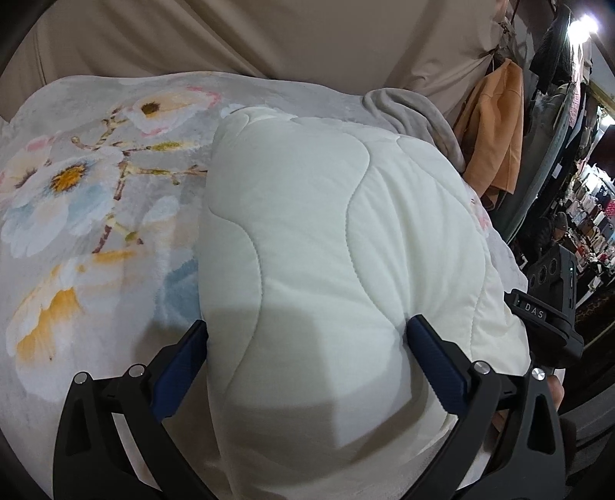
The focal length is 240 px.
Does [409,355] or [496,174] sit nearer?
[409,355]

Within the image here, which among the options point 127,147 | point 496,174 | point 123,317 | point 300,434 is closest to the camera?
point 300,434

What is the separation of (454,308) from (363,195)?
0.084m

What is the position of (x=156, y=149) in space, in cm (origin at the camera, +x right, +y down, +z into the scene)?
(-21.1, -14.5, 26.0)

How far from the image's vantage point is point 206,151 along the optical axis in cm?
28.8

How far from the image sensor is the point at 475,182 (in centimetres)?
56.9

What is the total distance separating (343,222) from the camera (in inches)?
4.46

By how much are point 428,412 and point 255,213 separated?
0.135 m

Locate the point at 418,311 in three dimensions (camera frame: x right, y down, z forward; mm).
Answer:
(59, 31, 113)

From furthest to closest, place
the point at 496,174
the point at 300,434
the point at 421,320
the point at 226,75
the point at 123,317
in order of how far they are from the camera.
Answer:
the point at 496,174
the point at 226,75
the point at 123,317
the point at 421,320
the point at 300,434

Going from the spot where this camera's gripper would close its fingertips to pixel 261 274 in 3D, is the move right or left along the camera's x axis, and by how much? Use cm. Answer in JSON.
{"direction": "left", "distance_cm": 2.0}

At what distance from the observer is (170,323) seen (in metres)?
0.148

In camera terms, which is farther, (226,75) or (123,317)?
(226,75)

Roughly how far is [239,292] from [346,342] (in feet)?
0.171

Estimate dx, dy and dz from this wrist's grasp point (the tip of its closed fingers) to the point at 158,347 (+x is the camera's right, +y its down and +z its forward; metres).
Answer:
(-0.104, 0.031, 0.004)

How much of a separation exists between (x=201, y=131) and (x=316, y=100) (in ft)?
1.001

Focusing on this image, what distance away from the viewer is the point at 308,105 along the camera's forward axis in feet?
1.467

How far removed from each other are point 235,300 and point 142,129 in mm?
355

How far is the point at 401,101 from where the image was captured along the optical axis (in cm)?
51.6

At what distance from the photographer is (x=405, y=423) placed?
3.41 inches

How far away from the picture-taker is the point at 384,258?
0.113 metres

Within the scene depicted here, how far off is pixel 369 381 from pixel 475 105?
856mm

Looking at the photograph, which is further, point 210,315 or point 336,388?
point 210,315

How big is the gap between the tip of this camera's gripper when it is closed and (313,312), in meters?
0.036

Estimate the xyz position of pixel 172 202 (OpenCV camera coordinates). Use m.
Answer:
(-0.143, -0.054, 0.218)

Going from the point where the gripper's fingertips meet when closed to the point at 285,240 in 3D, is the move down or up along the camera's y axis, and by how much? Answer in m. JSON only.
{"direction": "up", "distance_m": 0.041}

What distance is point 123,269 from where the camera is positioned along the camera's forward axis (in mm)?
157
